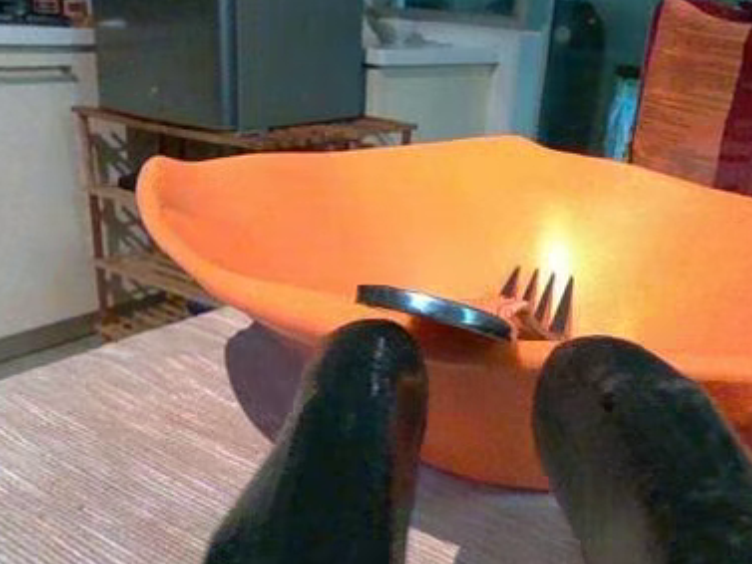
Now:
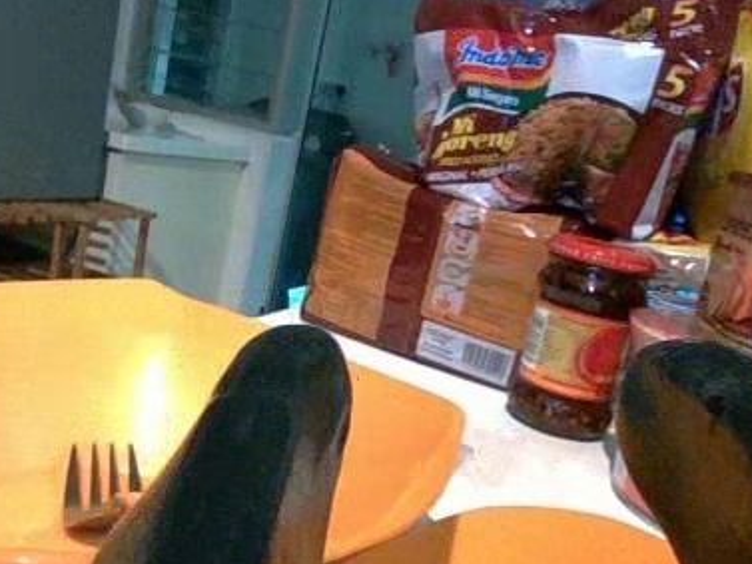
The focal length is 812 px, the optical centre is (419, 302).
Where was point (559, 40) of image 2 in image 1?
out of view
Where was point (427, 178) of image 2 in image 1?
out of view
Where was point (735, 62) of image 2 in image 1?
out of view
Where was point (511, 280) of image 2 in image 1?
out of view
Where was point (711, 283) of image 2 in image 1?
out of view
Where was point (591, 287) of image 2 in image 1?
out of view
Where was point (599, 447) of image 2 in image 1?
out of view
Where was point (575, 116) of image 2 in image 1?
out of view
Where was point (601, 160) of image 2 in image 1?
out of view
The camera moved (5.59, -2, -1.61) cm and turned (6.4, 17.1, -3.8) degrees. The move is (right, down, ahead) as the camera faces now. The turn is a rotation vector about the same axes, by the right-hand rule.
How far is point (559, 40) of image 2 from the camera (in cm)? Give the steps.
Same point in image 1: out of view, so can't triangulate
Depth by eye ≈ 48.2 cm
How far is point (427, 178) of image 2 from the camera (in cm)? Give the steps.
Same point in image 1: out of view, so can't triangulate
Depth by eye ≈ 52.9 cm
